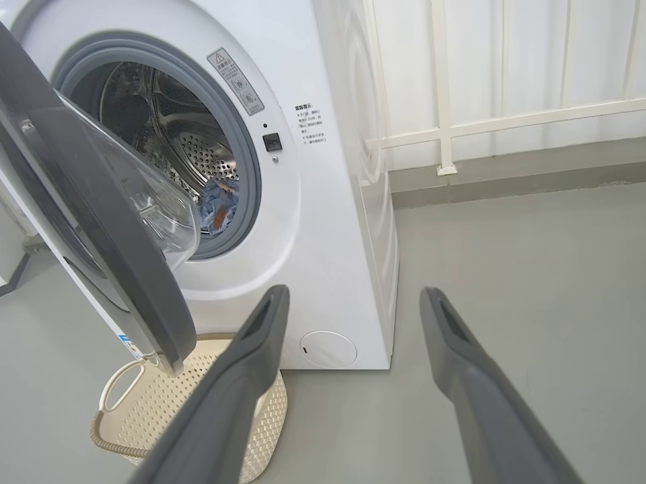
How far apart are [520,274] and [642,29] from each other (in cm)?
87.8

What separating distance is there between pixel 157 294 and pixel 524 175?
1.180m

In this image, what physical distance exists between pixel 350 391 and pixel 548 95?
112.1 centimetres

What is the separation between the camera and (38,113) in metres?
0.216

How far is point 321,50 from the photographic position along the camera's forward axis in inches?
13.77

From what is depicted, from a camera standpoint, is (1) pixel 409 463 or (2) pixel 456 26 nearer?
(1) pixel 409 463

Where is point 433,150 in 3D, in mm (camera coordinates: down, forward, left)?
(-337, 1193, -411)

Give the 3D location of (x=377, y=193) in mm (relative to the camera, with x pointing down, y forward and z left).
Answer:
(-89, 606, -103)

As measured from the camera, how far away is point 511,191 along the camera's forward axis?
1.119 metres

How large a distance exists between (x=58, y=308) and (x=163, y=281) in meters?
1.171

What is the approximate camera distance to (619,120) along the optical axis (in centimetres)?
106.9

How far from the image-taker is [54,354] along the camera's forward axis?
3.000 feet

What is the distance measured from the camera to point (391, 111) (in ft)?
3.761

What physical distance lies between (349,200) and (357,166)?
59 mm

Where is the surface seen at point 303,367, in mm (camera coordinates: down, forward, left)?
(240, 634, 35)

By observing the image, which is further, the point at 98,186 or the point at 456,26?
the point at 456,26

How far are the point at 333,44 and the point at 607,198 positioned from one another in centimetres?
105.8

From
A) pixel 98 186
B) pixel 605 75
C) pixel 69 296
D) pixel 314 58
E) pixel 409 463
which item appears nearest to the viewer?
pixel 98 186

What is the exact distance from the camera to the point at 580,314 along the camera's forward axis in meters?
0.610

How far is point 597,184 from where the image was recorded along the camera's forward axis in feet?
3.397

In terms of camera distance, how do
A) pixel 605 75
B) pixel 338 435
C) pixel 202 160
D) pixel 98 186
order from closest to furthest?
pixel 98 186 → pixel 338 435 → pixel 202 160 → pixel 605 75

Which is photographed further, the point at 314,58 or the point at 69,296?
the point at 69,296

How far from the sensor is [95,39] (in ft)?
1.329
